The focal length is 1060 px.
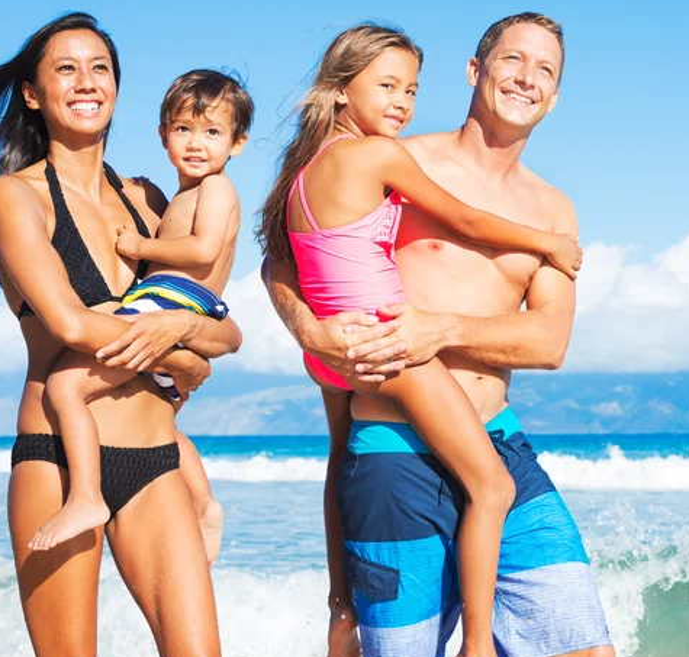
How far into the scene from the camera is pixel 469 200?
3722mm

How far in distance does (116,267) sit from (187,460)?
72 cm

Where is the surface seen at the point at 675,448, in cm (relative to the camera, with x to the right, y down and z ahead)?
(1431, 521, 4588)

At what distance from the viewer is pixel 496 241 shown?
3.54m

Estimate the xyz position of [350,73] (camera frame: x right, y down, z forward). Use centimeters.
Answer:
(2, -88, 367)

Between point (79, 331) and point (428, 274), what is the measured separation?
3.98ft

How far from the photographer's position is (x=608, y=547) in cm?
945

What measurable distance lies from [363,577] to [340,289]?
3.09ft

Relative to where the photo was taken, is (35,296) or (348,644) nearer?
(35,296)

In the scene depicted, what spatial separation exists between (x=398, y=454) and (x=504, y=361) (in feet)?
1.56

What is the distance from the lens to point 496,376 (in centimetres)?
366

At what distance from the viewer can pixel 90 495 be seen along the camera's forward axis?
125 inches

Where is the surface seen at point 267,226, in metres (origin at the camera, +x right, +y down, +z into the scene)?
(-0.27, -0.36, 3.76)

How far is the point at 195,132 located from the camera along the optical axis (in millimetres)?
3955

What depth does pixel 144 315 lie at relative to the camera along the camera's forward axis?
3.32 meters

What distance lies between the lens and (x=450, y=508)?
3436mm

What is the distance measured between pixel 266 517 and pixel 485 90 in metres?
12.3

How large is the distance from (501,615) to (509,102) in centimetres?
174

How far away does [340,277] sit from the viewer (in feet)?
11.3
